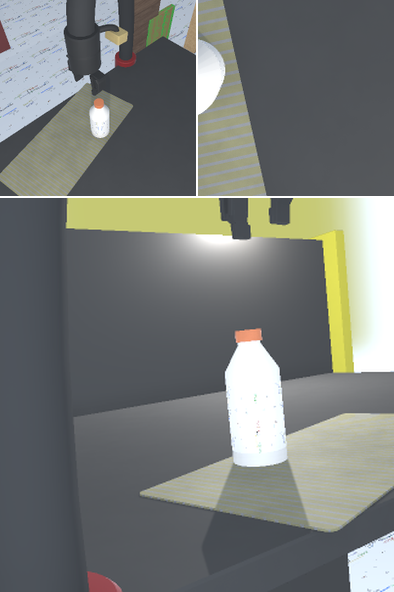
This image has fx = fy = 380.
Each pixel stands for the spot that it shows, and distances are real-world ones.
- the spot at (245, 190) to the spot at (316, 139) dist: 0.093 metres
- range to the spot at (324, 120): 0.411 metres
- viewer distance to the spot at (260, 70): 0.394 metres
